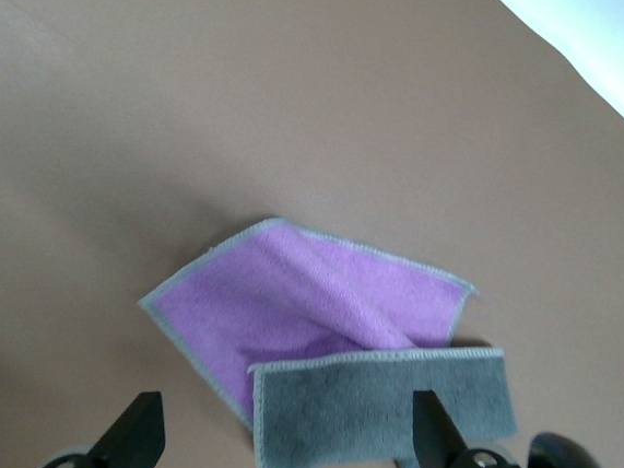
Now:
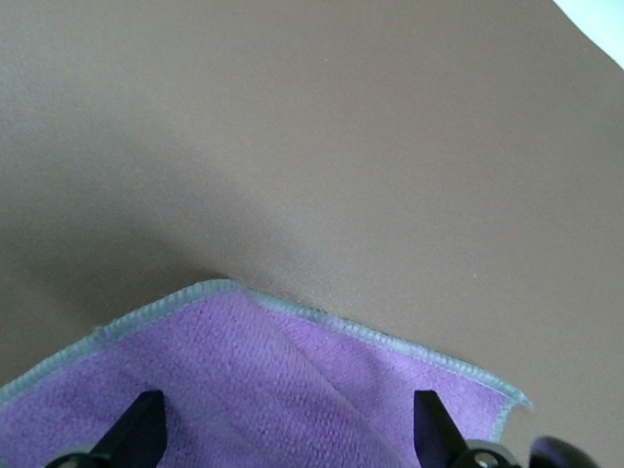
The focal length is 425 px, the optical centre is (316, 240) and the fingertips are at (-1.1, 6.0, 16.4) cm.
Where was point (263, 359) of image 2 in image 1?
[304, 260]
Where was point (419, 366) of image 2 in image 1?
[403, 270]
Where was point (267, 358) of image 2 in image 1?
[305, 259]
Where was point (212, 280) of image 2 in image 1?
[272, 218]
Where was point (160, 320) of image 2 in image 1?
[245, 242]
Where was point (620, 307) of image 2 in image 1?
[552, 229]
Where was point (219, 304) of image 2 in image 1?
[277, 231]
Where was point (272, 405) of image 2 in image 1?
[310, 285]
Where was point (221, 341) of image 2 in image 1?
[279, 251]
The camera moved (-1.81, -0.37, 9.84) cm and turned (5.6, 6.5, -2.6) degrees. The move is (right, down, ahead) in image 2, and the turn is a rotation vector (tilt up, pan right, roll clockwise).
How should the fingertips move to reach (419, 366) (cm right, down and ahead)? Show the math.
Same point in image 1: (403, 270)
Lens distortion: small
Corrected for the turn = (403, 270) rotated by (-5.6, -6.5, 2.6) degrees = (352, 314)
Shift in x = 352 - 419 = -67 px
Pixels from centre = 352 - 316 = 36 px
Depth = (focal length * move right - pixels from centre * move ahead) / shift = (425 * (-1.81) - 36 * 9.84) / (-67) = (-769.25 - 354.24) / (-67) = -1123.49 / (-67) = 16.8 cm
Right of the camera = (x - centre x) * depth / focal length = (419 - 316) * 16.8 / 425 = 4.1 cm
Down from the camera = (y - centre y) * depth / focal length = (366 - 240) * 16.8 / 425 = 5.0 cm
Offset = (right, down, depth) - fingertips = (4.1, 5.0, 16.8) - (-1.1, 6.0, 16.4) = (5.2, -1.0, 0.4) cm
Between the fingers? no
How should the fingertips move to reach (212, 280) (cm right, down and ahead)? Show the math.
Same point in image 1: (272, 218)
Lens distortion: small, but there's too little parallax to triangulate reliably
Estimated depth: about 15.3 cm
Right of the camera = (x - centre x) * depth / focal length = (212 - 316) * 15.3 / 425 = -3.7 cm
Down from the camera = (y - centre y) * depth / focal length = (280 - 240) * 15.3 / 425 = 1.4 cm
Offset = (right, down, depth) - fingertips = (-3.7, 1.4, 15.3) - (-1.1, 6.0, 16.4) = (-2.6, -4.6, -1.1) cm
Between the fingers? no
